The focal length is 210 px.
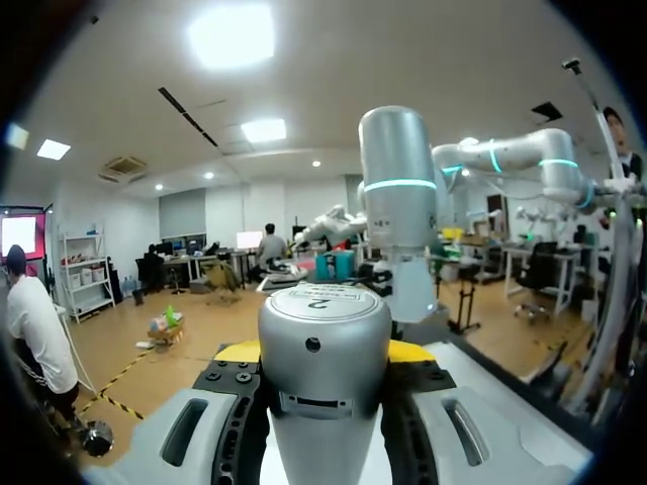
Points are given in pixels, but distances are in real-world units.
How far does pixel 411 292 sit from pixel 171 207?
578.9 centimetres

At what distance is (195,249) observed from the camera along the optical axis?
4.365m

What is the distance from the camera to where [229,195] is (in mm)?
4491

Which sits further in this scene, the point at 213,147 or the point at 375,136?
the point at 213,147

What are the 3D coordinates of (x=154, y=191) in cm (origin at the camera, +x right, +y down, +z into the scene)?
(-440.1, -148.0, 391.7)

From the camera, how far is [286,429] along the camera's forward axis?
0.220 feet

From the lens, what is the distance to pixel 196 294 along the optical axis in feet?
12.273

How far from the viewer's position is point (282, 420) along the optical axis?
6.8cm

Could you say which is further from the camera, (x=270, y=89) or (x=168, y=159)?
(x=168, y=159)

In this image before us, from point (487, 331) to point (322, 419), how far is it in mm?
2409

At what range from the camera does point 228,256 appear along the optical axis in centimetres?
425.3

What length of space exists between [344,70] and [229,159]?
2.703 meters

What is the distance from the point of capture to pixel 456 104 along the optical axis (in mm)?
1873

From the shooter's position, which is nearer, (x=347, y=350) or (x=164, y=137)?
(x=347, y=350)

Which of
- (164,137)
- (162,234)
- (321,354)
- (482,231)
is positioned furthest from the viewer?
(162,234)

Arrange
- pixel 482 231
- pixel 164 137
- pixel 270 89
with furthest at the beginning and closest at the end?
pixel 482 231 → pixel 164 137 → pixel 270 89

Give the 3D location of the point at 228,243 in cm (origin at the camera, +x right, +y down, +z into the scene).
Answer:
(-228.4, -16.2, 453.4)

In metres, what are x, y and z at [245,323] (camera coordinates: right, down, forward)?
(-1.067, 0.943, 2.477)

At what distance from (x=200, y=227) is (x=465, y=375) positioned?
532.6cm

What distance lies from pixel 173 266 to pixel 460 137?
21.247 ft

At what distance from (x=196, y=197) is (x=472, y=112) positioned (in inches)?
224.27

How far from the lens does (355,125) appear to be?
2.799 metres

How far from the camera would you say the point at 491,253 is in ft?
11.543
